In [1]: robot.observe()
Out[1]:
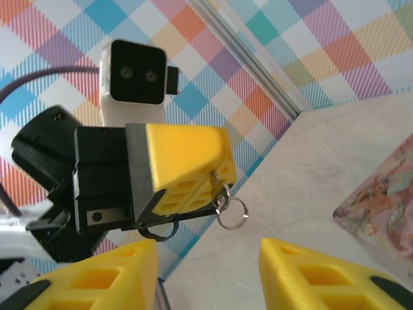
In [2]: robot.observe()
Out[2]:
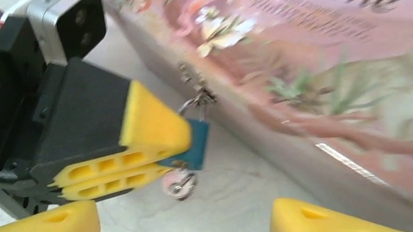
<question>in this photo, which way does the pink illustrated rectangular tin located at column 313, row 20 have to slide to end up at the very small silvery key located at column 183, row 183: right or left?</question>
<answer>Left.</answer>
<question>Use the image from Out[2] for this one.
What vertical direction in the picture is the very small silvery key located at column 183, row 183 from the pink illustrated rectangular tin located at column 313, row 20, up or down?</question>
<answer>Down.</answer>
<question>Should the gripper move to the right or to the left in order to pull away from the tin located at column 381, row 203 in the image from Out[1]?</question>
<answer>Left.</answer>
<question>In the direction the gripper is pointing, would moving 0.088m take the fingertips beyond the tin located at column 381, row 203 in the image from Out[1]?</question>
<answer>No.</answer>
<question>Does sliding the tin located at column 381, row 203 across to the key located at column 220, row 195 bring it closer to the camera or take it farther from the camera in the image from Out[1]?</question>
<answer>Closer.</answer>
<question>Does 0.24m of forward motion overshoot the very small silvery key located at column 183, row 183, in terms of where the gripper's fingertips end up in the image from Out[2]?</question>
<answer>Yes.</answer>
